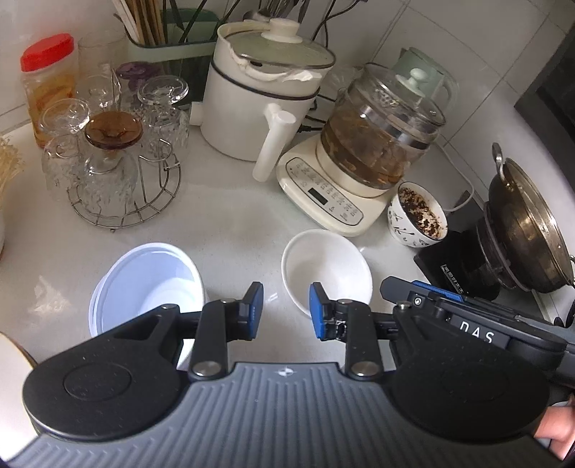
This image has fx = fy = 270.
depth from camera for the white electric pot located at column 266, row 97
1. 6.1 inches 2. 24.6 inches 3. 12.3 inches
3
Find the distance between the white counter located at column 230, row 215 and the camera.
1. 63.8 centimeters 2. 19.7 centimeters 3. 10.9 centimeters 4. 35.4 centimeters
4
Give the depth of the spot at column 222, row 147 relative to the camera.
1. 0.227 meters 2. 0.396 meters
2
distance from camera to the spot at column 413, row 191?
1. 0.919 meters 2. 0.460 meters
2
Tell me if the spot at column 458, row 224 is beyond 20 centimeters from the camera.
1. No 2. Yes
2
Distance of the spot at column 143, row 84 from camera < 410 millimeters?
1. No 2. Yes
2
